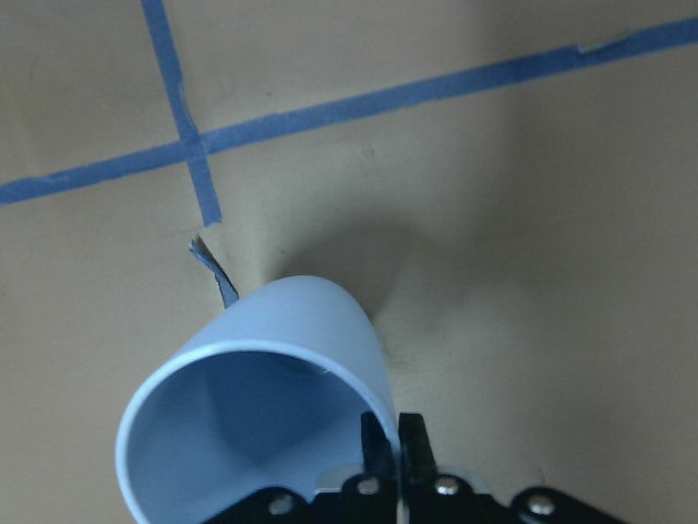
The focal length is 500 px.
the spot at pixel 238,376 camera range = 216 millimeters.
depth of the spot at pixel 640,276 = 238 millimeters.
camera depth of the spot at pixel 147,282 = 269 millimeters.
the spot at pixel 11,124 z distance from camera = 260 millimeters.
the spot at pixel 640,276 → the spot at pixel 147,282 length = 247 millimeters.
straight-line distance the spot at pixel 211,91 to the spot at pixel 11,124 = 110 millimeters.
range the spot at pixel 188,79 to the spot at pixel 238,376 = 144 millimeters.
